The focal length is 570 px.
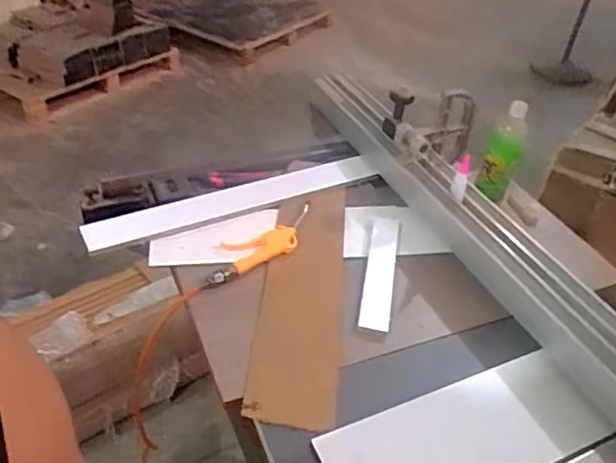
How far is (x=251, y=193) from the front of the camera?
3.530 ft

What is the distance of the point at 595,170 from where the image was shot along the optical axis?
2.119 meters

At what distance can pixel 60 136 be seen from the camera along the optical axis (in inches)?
98.46

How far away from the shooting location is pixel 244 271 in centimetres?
93.2

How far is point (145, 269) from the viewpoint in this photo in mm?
1693

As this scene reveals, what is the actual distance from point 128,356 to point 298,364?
81.9 centimetres

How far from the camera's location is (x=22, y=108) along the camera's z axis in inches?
97.49

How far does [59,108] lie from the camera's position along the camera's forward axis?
2.582m

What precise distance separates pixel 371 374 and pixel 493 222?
364 mm

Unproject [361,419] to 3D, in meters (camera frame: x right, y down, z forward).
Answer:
(0.071, 0.246, 0.748)

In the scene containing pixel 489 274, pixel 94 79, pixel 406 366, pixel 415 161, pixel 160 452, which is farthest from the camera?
pixel 94 79

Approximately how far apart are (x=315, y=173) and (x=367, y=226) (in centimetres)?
16.0

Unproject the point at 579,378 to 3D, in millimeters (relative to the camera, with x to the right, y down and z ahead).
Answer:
(382, 207, 803)

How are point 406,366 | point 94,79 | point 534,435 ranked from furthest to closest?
point 94,79
point 406,366
point 534,435

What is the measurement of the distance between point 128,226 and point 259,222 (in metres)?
0.226

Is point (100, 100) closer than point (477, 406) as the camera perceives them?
No

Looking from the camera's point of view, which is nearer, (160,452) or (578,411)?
(578,411)

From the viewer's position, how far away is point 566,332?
83.8 cm

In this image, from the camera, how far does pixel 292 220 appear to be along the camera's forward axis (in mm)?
1053

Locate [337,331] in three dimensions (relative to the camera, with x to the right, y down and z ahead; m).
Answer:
(0.044, 0.149, 0.851)

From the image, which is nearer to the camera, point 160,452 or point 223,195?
point 223,195

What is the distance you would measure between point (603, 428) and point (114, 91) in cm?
254.3

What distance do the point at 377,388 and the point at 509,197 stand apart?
1.923 ft
